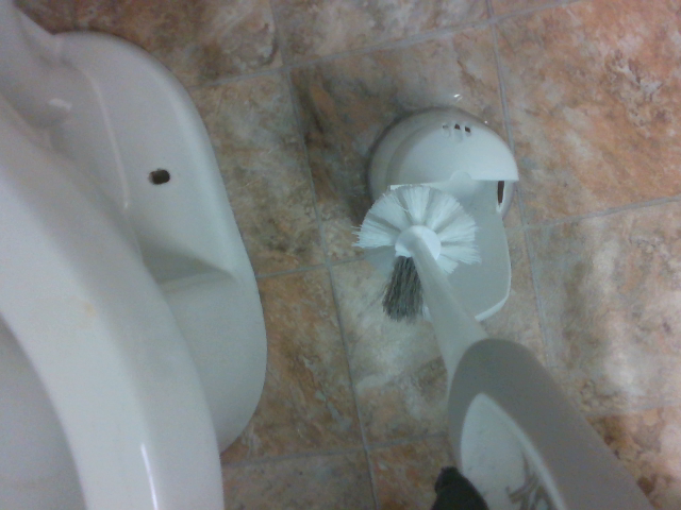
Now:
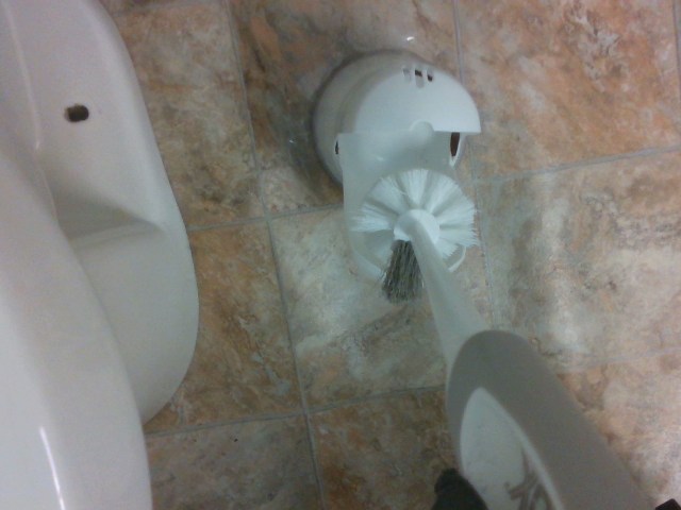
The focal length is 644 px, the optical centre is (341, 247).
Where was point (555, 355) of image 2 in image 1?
[611, 397]
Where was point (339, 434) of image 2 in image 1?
[400, 470]
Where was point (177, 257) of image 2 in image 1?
[246, 302]
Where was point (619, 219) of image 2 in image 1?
[671, 260]
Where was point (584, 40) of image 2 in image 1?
[627, 89]
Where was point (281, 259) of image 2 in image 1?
[341, 303]
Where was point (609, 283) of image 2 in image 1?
[663, 324]
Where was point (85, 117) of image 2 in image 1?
[167, 179]
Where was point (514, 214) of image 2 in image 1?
[564, 257]
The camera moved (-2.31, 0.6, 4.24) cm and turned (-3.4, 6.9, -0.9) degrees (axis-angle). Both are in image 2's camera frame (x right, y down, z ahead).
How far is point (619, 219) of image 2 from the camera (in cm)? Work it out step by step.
Match in image 1: (671, 260)
Lens distortion: small
Corrected for the turn = (671, 260) rotated by (3.4, -6.9, 0.9) degrees = (578, 226)
Disparity in x = 578 − 619 = -41 px
Pixels from centre = 578 − 341 = 237 px
Depth = (focal length × move right − pixels from centre × move ahead) / disparity = (644 × (-2.31) − 237 × 4.24) / (-41) = (-1487.64 − 1004.88) / (-41) = -2492.52 / (-41) = 60.8 cm
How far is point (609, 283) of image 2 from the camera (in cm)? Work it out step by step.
Match in image 1: (663, 324)
Lens distortion: small
Corrected for the turn = (663, 324) rotated by (3.4, -6.9, 0.9) degrees = (569, 287)
Disparity in x = 569 − 609 = -40 px
Pixels from centre = 569 − 341 = 228 px
Depth = (focal length × move right − pixels from centre × move ahead) / disparity = (644 × (-2.31) − 228 × 4.24) / (-40) = (-1487.64 − 966.72) / (-40) = -2454.36 / (-40) = 61.4 cm
